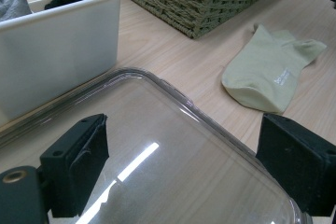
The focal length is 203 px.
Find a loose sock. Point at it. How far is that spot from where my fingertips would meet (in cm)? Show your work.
Where the fingertips would meet: pixel (182, 123), depth ≈ 11.2 cm
Loose sock: pixel (268, 70), depth ≈ 24.3 cm
Forward = object depth - fingertip depth = 24.3 - 11.2 = 13.1 cm
Right of the fingertips ≈ 11.7 cm
Down from the fingertips ≈ -5.6 cm
Distance = sqrt(forward^2 + right^2 + down^2) = sqrt(13.1^2 + 11.7^2 + (-5.6)^2) = 18.4 cm
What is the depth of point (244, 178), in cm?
15.6
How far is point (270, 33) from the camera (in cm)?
28.5
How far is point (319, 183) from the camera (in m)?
0.064
